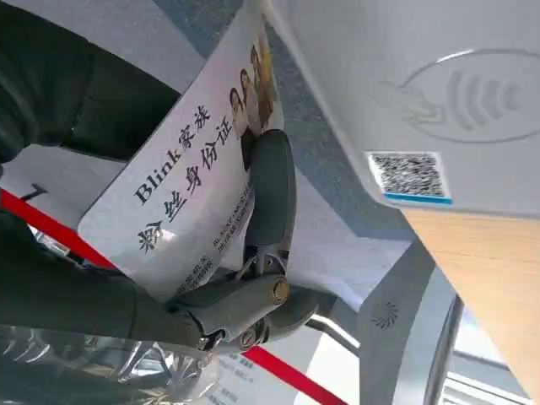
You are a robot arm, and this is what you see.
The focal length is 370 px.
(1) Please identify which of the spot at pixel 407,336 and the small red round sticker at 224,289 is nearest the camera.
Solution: not in this picture
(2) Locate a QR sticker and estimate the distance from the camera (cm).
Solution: 407,174, 12cm
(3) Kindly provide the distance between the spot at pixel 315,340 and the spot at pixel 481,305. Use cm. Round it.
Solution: about 307cm
